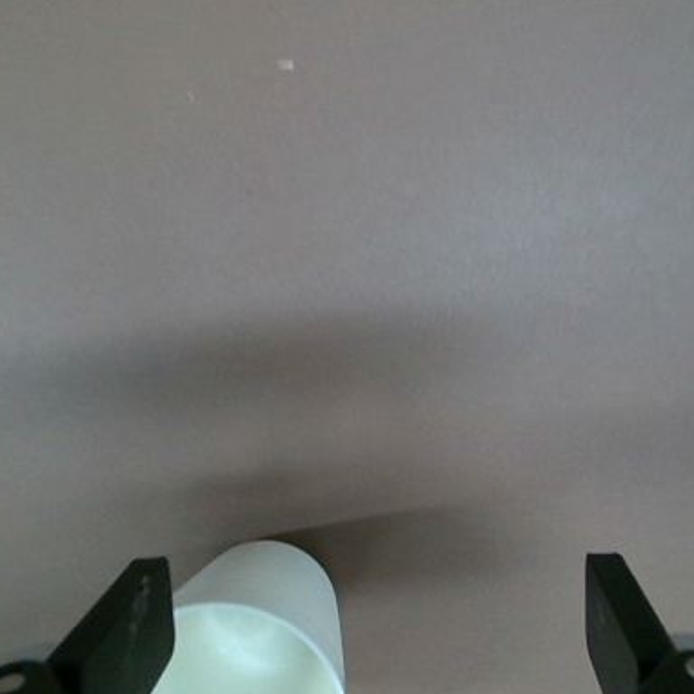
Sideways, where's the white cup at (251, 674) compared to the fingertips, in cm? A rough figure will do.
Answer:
5 cm left
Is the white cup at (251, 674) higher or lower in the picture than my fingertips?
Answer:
lower
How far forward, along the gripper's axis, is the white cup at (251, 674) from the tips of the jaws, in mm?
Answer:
92 mm
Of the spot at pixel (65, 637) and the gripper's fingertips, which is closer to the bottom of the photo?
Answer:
the spot at pixel (65, 637)
